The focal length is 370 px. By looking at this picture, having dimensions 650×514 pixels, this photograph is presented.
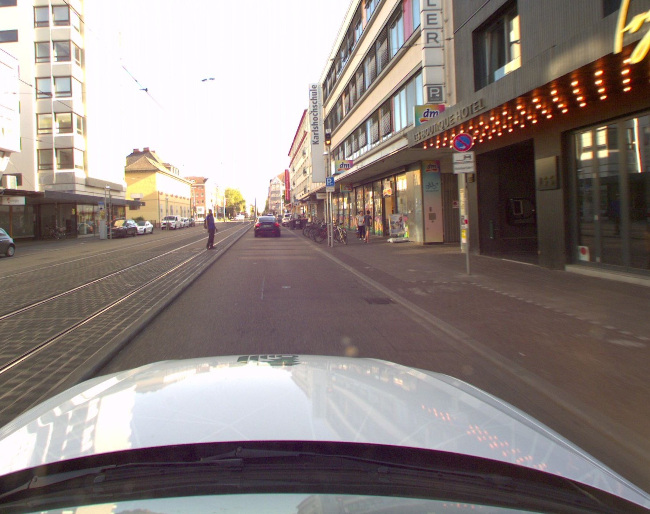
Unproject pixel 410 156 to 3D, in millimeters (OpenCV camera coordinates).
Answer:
(3227, -3763, 14524)

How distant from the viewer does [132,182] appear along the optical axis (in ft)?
173

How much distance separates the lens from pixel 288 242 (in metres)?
21.2

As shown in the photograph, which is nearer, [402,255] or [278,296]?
[278,296]

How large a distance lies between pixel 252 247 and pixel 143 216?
43.5 metres

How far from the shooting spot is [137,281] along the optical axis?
333 inches

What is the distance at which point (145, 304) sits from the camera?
19.9ft

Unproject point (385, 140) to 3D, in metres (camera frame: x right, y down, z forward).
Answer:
(3.11, -5.87, 19.43)

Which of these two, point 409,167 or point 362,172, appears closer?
point 409,167

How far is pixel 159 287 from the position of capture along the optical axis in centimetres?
766

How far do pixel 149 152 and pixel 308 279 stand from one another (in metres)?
70.3

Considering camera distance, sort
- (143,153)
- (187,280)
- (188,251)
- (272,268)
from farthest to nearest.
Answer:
(143,153)
(188,251)
(272,268)
(187,280)

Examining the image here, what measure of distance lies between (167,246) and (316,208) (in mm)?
28532

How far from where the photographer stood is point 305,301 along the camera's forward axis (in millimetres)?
6886

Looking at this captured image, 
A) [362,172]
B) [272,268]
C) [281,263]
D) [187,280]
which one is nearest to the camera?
[187,280]

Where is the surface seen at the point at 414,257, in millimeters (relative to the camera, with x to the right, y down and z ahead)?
(2843, -28, 12757)

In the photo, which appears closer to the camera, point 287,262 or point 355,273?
point 355,273

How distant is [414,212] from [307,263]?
6.55 meters

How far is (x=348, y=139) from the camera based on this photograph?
90.4 ft

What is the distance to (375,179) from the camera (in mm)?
21390

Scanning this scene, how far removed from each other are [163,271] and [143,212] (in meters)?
49.9

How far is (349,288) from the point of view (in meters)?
8.20

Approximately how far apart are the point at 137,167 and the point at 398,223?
49.1m
